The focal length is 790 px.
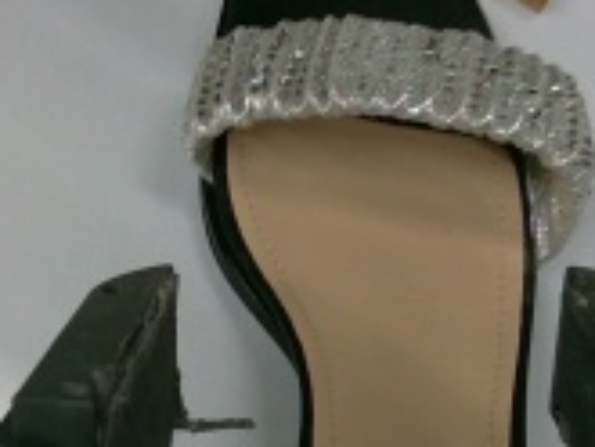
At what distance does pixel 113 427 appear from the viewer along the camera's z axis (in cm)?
7.2

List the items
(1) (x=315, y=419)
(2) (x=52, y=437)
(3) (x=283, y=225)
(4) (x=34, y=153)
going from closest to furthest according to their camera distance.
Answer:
(2) (x=52, y=437), (1) (x=315, y=419), (3) (x=283, y=225), (4) (x=34, y=153)

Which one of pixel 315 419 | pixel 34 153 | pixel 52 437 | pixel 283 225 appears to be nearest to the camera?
pixel 52 437

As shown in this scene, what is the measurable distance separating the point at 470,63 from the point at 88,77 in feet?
0.36

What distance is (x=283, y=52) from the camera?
18.5cm

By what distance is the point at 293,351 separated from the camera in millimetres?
178

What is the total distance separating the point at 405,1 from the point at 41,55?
10.5 centimetres

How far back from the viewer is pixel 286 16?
212 mm

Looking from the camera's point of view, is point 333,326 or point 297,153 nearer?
point 333,326

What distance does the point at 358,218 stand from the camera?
7.87 inches

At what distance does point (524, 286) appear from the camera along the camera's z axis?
0.633 feet

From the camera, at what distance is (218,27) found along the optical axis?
8.64 inches

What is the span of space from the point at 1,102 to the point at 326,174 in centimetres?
9.6

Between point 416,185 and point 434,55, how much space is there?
3.7 cm

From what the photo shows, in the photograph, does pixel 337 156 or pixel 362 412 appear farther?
pixel 337 156

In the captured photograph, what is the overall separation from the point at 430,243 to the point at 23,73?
0.13 meters

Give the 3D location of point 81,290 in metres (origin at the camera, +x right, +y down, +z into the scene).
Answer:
(-0.057, 0.018, 0.207)

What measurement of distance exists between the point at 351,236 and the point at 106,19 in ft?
0.33

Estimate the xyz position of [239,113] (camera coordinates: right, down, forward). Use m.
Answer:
(-0.013, -0.025, 0.185)

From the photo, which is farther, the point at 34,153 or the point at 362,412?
the point at 34,153

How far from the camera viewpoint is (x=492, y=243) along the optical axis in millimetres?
198

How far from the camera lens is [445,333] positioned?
184 millimetres

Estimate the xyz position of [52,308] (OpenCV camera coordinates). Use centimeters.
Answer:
(-6.4, 2.3, 20.5)
